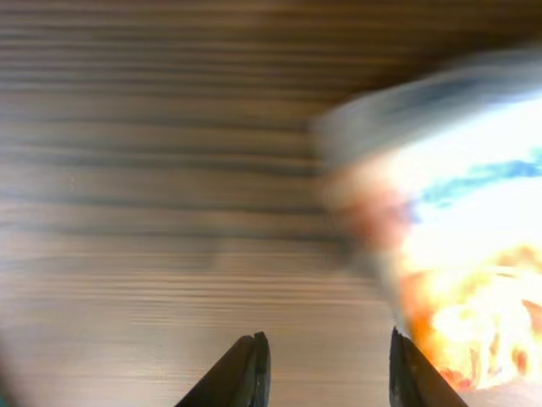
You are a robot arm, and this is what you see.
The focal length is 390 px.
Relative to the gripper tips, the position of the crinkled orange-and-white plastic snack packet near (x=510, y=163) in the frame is higher.
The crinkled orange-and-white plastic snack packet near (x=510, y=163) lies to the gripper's right.
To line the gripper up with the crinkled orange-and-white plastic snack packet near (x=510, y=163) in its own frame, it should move 1.7in to the right and 1.8in up.
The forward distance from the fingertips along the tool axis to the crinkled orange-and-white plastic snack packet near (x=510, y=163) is 0.5in.
